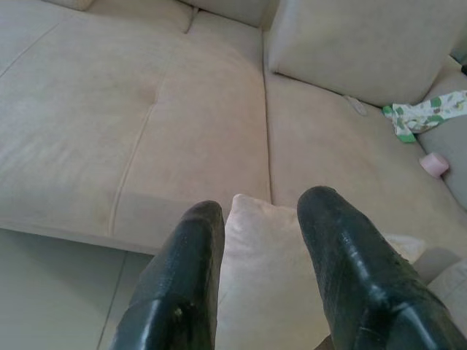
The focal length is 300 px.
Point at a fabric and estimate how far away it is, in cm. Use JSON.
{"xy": [378, 52], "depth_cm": 93.0}
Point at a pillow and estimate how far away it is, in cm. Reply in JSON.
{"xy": [270, 310], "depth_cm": 40.3}
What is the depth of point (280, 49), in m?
0.918
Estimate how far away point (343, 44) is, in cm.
91.3
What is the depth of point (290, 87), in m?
0.936
